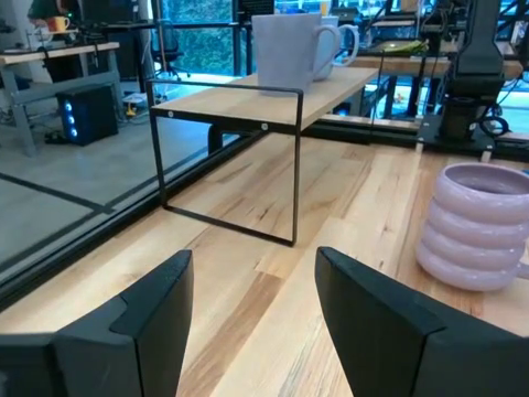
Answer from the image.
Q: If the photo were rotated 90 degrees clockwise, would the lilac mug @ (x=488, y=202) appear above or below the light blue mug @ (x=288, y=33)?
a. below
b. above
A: a. below
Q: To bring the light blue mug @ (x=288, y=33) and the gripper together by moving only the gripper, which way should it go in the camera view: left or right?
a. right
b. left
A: a. right
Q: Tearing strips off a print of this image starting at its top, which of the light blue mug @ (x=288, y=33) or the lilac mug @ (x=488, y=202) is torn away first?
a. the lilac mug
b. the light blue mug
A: b. the light blue mug
